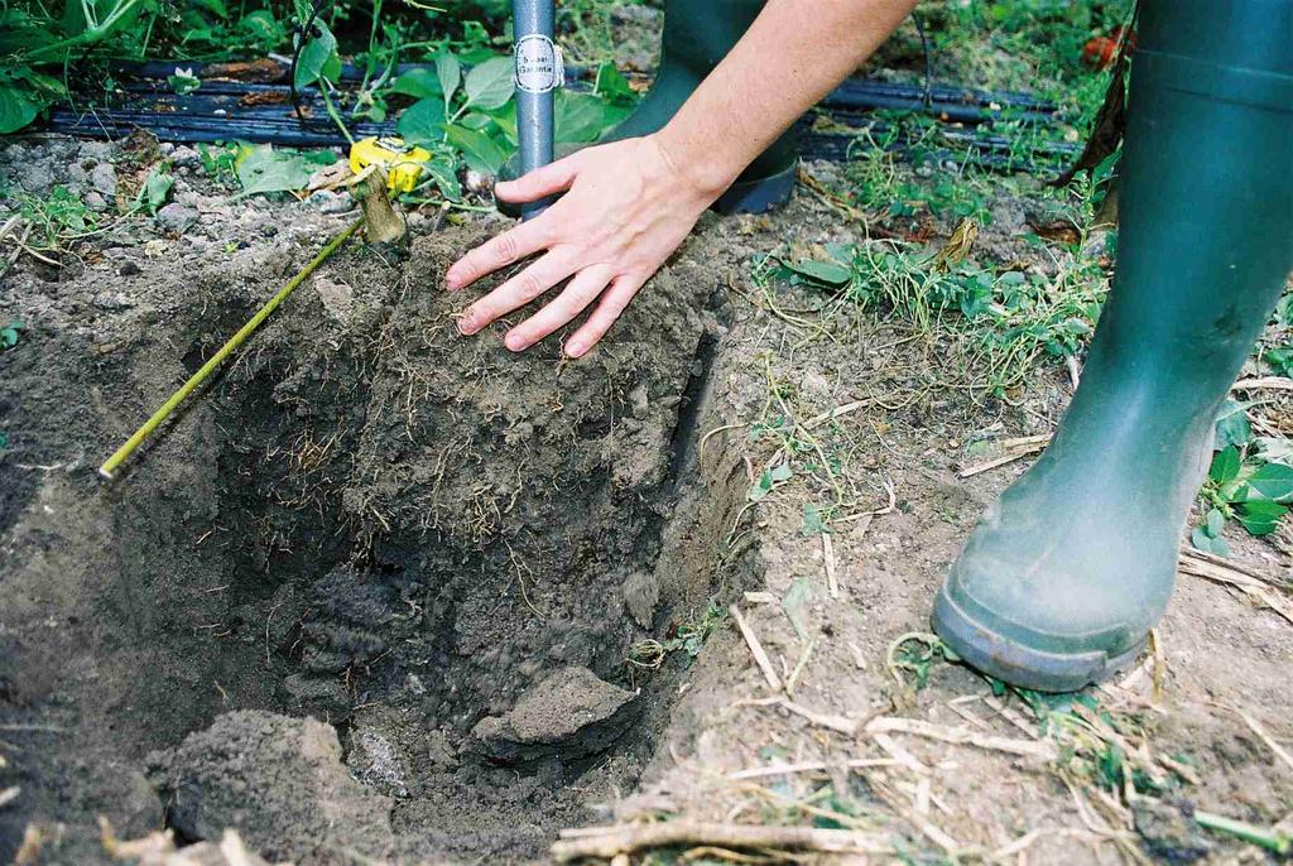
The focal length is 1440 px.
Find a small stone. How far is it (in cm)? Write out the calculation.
Position in the image: (558, 718)
Edges: (477, 742), (637, 696)
Size in the image = √((637 - 477)² + (742 - 696)²) = 166 px
Real size ≈ 11.0 cm
Depth = focal length · real size / size in the image = 1440 · 11.0 / 166 = 95.4 cm
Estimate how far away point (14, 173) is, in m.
1.099
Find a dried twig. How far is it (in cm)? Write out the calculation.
Position in the image: (962, 737)
Edges: (866, 722), (1056, 753)
Size in the image = √((1056 - 866)² + (753 - 722)²) = 193 px
Real size ≈ 10.5 cm
Depth = focal length · real size / size in the image = 1440 · 10.5 / 193 = 78.3 cm
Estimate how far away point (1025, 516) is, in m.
0.830
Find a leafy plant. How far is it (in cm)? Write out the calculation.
Position in the image: (681, 639)
Edges: (631, 664), (727, 612)
Size in the image = √((727 - 631)² + (664 - 612)²) = 109 px
Real size ≈ 7.0 cm
Depth = focal length · real size / size in the image = 1440 · 7.0 / 109 = 92.5 cm
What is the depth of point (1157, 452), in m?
0.823
